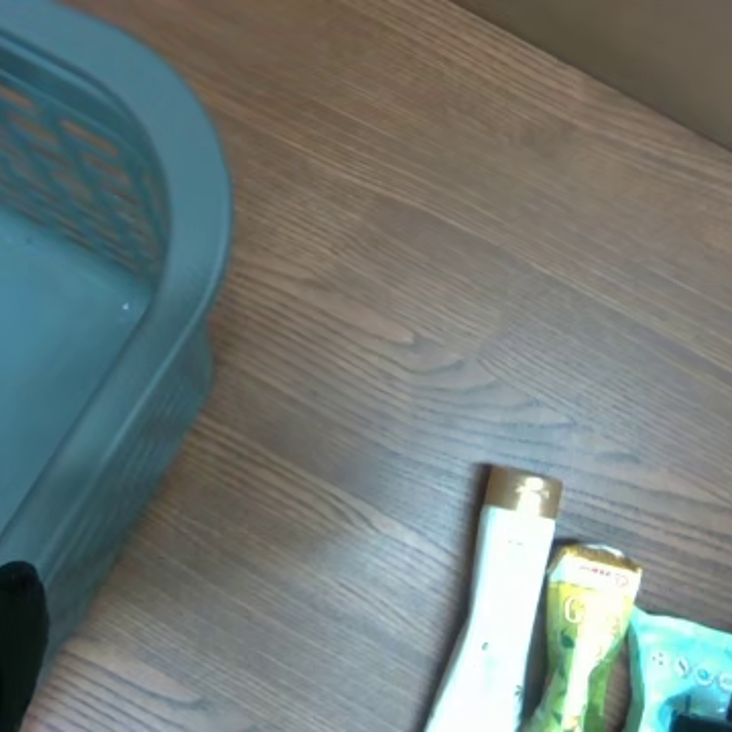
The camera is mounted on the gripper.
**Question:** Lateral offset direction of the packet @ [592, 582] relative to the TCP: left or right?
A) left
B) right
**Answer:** B) right

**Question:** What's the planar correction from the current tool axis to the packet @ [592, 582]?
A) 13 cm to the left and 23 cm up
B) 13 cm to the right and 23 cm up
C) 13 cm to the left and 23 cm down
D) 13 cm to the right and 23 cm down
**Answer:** D) 13 cm to the right and 23 cm down

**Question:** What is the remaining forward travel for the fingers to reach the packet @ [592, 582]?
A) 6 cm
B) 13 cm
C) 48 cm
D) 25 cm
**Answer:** D) 25 cm

